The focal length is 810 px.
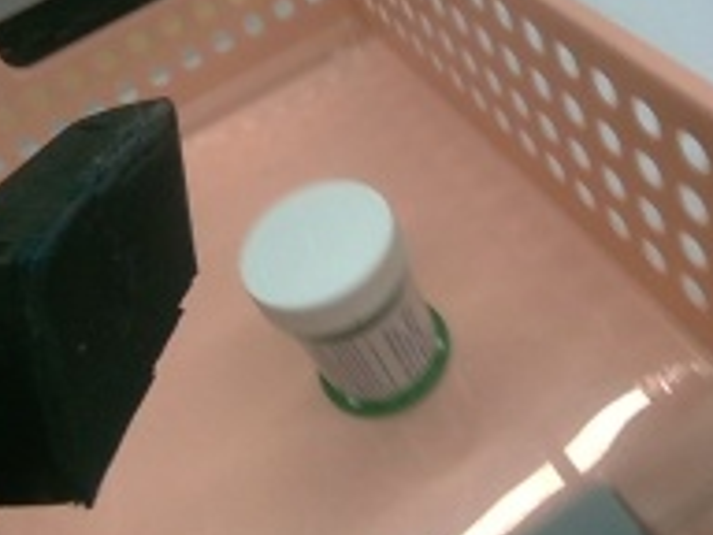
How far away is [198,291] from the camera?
0.278 m

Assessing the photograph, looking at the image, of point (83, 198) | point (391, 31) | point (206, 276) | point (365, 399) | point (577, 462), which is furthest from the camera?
point (391, 31)

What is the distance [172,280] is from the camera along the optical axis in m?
0.104

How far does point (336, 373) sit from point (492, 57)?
103 mm

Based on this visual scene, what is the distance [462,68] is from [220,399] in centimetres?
13.0

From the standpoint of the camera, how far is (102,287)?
8.6 centimetres

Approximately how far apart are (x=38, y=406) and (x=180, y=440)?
6.77 inches

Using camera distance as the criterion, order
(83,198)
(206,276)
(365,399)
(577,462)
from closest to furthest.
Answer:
(83,198)
(577,462)
(365,399)
(206,276)

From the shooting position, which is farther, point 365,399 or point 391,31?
point 391,31

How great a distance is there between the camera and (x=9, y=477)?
80 millimetres

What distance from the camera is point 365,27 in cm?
34.5

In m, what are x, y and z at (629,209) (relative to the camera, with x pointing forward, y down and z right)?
(0.202, -0.015, 0.071)

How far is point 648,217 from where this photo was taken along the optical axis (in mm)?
196

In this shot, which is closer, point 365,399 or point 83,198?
point 83,198

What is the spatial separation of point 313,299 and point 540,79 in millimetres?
88

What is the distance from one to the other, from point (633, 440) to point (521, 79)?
0.333 ft

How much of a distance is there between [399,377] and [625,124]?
0.089 metres

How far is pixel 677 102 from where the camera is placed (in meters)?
0.155

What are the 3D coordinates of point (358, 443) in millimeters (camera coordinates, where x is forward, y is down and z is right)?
(223, 47, 1)

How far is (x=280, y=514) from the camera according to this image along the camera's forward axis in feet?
0.715

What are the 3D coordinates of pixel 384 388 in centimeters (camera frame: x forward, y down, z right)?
(22.0, 3.2, 0.8)

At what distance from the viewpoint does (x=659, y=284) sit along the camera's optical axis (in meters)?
0.209

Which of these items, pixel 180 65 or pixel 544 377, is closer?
pixel 544 377
